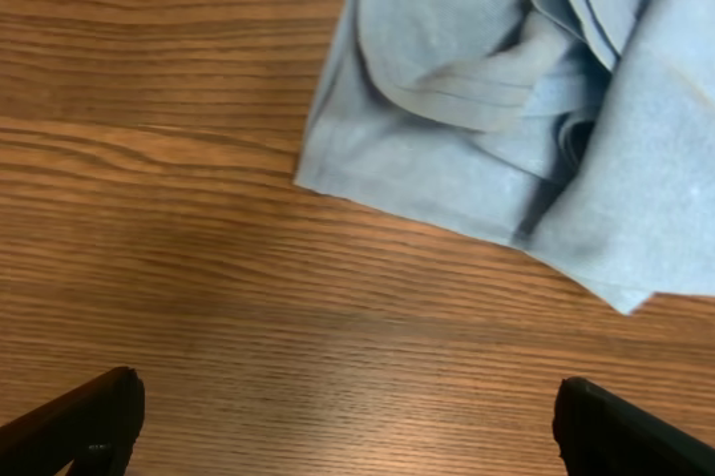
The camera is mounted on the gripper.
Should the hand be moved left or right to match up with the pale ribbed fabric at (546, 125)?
Right
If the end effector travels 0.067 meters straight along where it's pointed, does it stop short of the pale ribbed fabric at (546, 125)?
Yes
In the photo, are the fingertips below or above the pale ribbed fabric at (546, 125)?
Below
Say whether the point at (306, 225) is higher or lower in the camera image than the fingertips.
Higher
